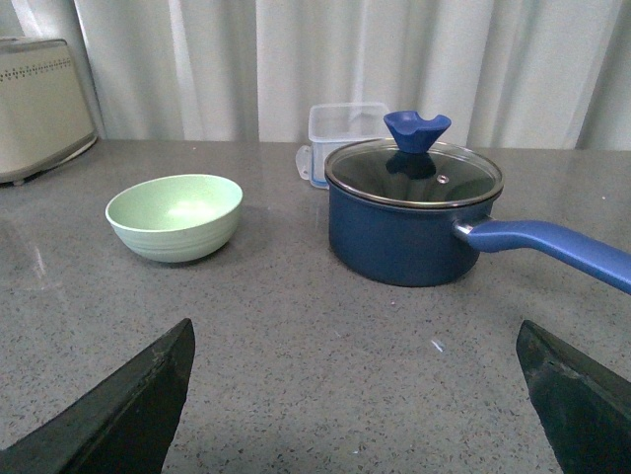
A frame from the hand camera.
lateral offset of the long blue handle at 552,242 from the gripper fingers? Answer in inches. Estimate: 5.9in to the right.
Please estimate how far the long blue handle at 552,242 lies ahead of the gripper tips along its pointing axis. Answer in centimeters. Close to 15.0cm.
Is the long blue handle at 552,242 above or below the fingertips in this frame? In the frame, the long blue handle at 552,242 is above the fingertips.
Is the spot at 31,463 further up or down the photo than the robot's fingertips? In the photo, the spot at 31,463 appears further down.
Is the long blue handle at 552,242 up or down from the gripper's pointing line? Move the gripper down.
